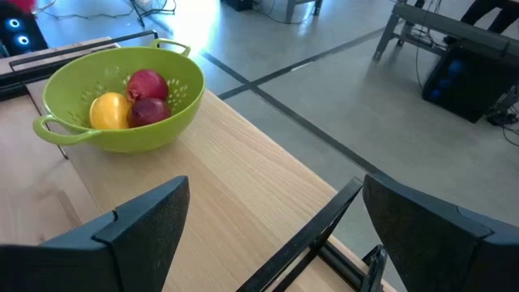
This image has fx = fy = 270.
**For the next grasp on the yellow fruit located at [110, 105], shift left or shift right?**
Left for the yellow fruit located at [110, 105].

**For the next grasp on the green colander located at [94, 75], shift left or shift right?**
Left for the green colander located at [94, 75].

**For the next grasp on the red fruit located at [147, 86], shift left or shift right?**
Left for the red fruit located at [147, 86].

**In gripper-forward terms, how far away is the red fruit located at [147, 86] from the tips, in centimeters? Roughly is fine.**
Looks like 21 centimeters.

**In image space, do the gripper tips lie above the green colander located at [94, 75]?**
No.

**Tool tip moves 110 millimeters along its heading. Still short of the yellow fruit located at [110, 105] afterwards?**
yes

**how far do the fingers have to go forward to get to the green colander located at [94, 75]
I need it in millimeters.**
Roughly 213 millimeters ahead of the tips.

